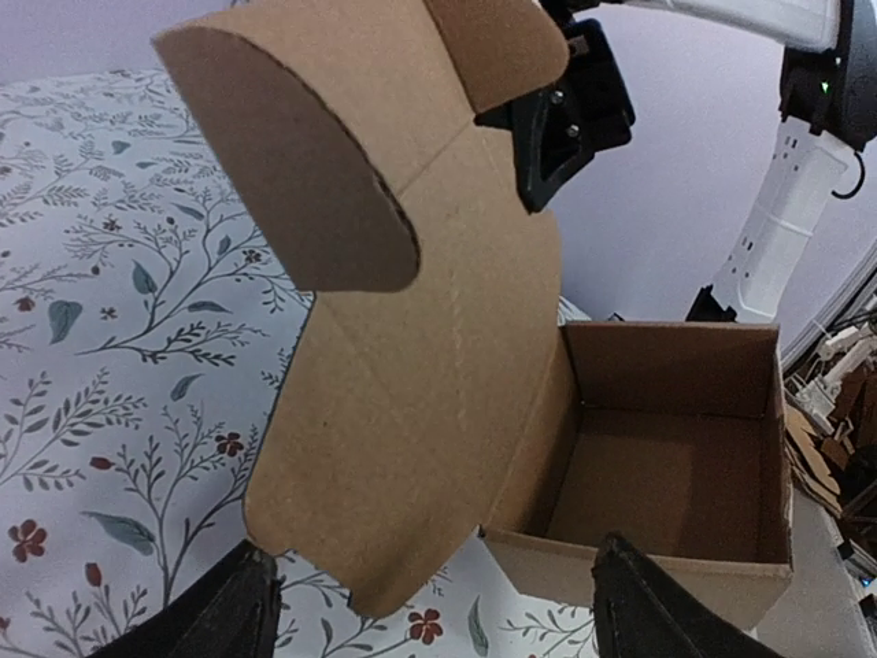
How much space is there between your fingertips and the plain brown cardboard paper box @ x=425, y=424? 3.7 centimetres
